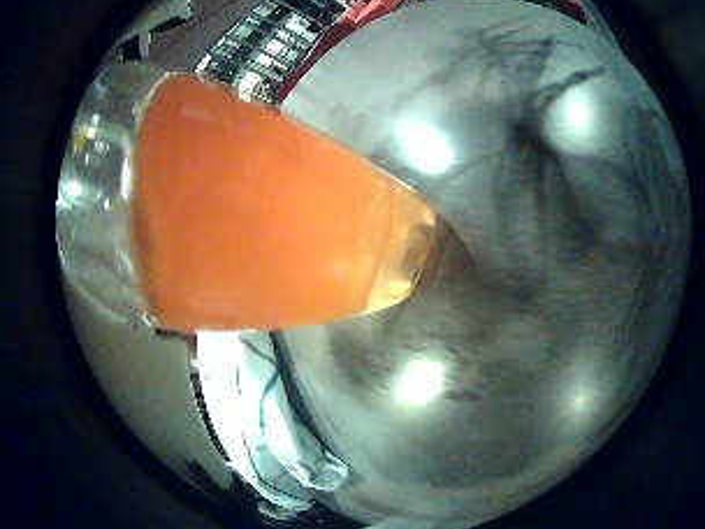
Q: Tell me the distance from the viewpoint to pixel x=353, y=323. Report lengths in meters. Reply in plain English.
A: The depth of pixel x=353, y=323 is 0.076 meters.
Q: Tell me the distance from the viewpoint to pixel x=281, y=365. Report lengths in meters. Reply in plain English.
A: The depth of pixel x=281, y=365 is 0.129 meters.
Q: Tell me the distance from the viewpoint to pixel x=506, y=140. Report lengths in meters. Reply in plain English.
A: The depth of pixel x=506, y=140 is 0.029 meters.
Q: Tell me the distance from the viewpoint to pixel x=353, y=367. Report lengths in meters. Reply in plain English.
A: The depth of pixel x=353, y=367 is 0.075 meters.
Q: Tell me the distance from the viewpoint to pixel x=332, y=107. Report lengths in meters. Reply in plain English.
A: The depth of pixel x=332, y=107 is 0.109 meters.
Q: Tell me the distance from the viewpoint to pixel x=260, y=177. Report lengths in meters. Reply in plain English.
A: The depth of pixel x=260, y=177 is 0.014 meters.
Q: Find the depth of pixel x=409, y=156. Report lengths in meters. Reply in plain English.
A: Along the camera's viewing axis, pixel x=409, y=156 is 0.055 meters out.
